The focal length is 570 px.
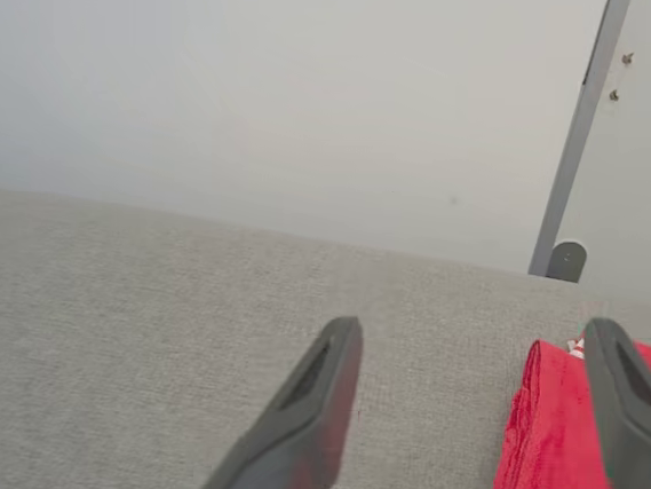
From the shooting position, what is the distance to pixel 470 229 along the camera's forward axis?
604mm

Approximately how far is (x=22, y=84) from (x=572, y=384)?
564 mm

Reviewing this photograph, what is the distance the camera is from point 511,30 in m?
0.483

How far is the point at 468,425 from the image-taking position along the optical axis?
0.942 feet

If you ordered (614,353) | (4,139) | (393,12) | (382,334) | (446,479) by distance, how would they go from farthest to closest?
(4,139)
(393,12)
(382,334)
(446,479)
(614,353)

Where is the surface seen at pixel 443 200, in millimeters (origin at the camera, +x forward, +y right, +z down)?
(590, 123, -46)

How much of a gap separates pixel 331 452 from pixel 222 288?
28.5cm

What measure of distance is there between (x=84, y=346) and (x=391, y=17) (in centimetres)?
35.5

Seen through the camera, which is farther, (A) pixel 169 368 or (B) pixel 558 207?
(B) pixel 558 207

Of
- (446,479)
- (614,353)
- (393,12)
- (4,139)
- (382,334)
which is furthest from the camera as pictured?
(4,139)

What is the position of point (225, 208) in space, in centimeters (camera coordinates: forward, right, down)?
(64.0, -10.0, -3.7)

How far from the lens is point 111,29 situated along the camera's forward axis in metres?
0.555

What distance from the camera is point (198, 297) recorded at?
361mm

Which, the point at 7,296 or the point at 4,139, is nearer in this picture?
the point at 7,296

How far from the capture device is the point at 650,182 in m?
0.582

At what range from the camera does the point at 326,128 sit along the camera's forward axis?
57.0 centimetres

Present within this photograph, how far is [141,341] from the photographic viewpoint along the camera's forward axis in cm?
32.6

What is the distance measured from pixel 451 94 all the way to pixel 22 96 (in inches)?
15.92

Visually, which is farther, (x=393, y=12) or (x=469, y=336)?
(x=393, y=12)

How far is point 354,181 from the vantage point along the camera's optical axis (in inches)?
23.45

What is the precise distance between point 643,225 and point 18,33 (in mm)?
662

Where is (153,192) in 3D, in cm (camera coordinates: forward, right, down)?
(64.3, -17.1, -5.3)

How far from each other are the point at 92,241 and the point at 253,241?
97 millimetres
